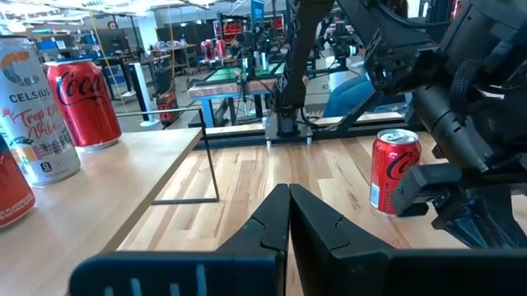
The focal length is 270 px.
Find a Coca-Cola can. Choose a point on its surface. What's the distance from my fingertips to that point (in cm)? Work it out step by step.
Where the fingertips would meet: pixel (290, 197), depth ≈ 11.0 cm
Coca-Cola can: pixel (76, 77), depth ≈ 35.3 cm
Forward = object depth - fingertip depth = 35.3 - 11.0 = 24.3 cm
Right of the fingertips ≈ -26.3 cm
Down from the fingertips ≈ -11.7 cm
Distance = √(forward² + right² + down²) = √(24.3² + (-26.3)² + (-11.7)²) = 37.7 cm
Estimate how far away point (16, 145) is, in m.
0.276
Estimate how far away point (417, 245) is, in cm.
35.3
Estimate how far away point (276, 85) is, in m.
0.665
